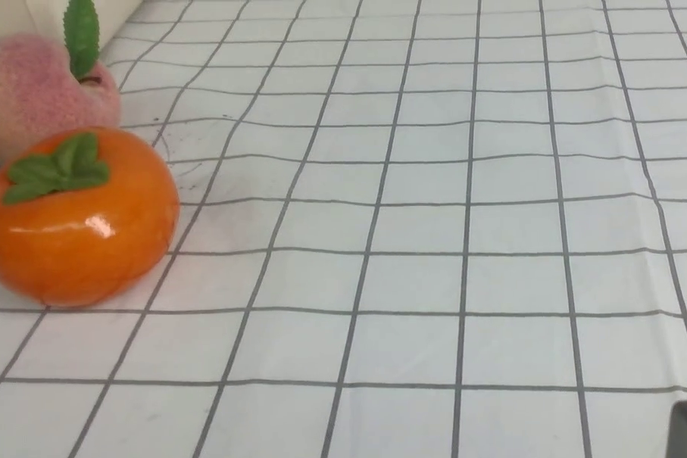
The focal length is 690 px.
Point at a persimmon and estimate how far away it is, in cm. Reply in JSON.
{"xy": [73, 220], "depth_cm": 28.0}
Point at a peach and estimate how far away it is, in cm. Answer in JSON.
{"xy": [25, 101], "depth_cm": 34.7}
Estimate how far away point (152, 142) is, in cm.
41.9
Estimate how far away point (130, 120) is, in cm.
44.0
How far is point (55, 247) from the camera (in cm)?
27.9
